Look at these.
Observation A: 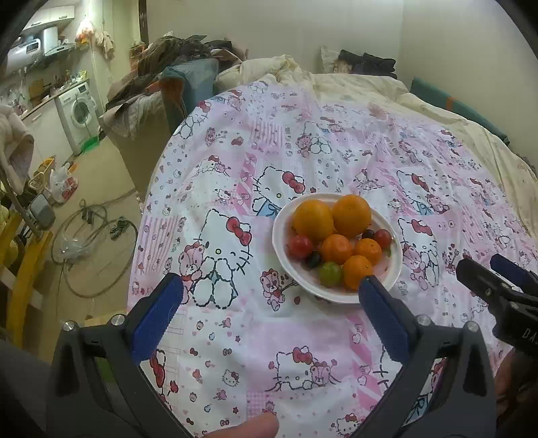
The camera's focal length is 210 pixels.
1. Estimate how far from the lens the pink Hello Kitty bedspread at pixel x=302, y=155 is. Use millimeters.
434 mm
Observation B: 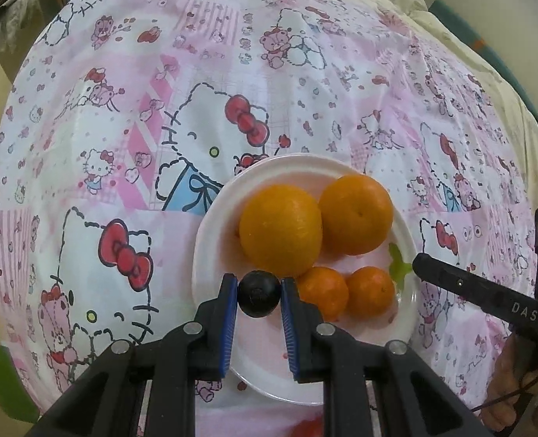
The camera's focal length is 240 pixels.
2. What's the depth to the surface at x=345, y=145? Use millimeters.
228 mm
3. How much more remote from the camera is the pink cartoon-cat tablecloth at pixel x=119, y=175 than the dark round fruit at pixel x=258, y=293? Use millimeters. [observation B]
35 mm
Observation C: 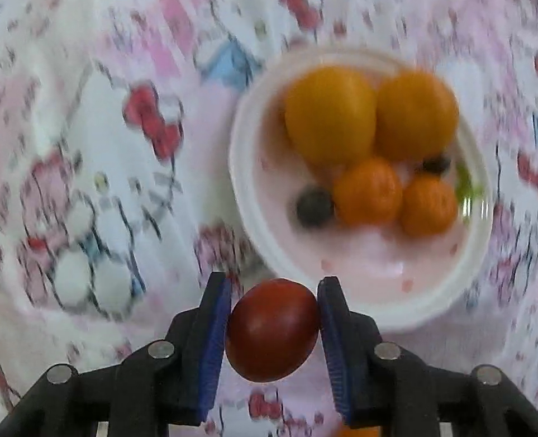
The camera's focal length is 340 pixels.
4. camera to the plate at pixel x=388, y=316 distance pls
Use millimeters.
189 mm
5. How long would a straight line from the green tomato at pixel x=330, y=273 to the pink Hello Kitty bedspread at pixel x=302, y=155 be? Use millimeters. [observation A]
281 mm
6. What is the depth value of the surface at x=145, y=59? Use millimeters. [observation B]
180 mm
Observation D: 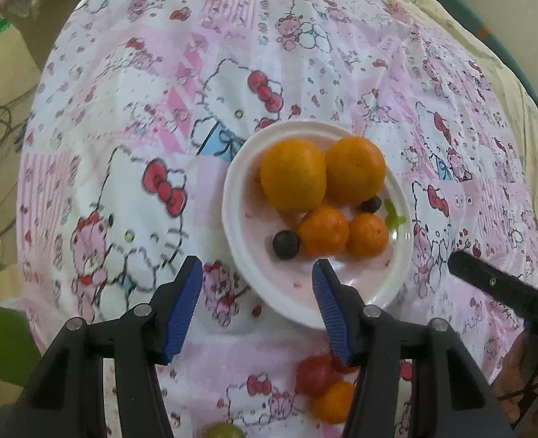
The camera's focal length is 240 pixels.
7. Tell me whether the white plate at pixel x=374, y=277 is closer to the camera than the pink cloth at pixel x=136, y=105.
No
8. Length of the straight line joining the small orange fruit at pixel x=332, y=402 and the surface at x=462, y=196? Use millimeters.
339 mm
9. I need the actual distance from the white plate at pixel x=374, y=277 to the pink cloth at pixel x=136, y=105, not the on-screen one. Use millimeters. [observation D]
271 mm
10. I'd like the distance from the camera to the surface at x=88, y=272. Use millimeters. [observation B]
116 mm
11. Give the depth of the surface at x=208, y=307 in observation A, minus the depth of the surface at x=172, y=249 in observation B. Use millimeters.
57 mm
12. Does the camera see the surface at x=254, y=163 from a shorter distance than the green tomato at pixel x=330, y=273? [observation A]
No
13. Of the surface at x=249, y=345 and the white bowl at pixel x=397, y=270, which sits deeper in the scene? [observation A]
The white bowl at pixel x=397, y=270
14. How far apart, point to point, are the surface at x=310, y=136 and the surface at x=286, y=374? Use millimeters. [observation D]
223 mm
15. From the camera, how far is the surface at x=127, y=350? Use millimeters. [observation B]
57 mm
